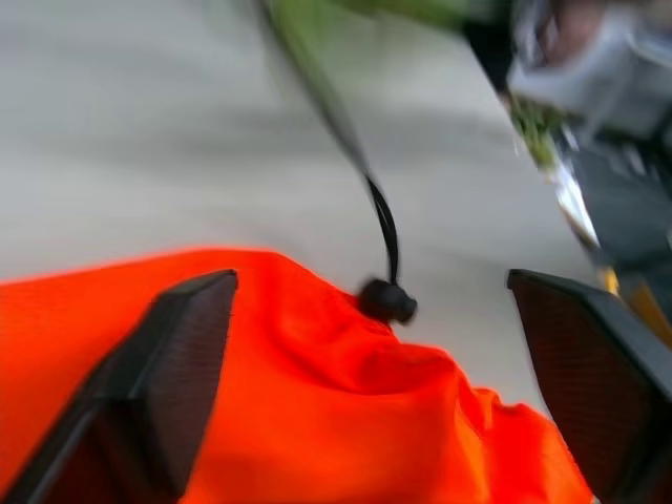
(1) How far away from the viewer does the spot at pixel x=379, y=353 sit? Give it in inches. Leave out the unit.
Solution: 5.9
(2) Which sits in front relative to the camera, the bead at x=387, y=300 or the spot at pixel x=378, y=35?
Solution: bead at x=387, y=300
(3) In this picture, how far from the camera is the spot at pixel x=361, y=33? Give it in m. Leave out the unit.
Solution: 0.448
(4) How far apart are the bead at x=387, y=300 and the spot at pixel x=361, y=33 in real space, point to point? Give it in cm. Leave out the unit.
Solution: 38.2
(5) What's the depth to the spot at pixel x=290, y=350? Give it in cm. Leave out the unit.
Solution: 14.2
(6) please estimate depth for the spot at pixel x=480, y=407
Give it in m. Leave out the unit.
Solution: 0.136
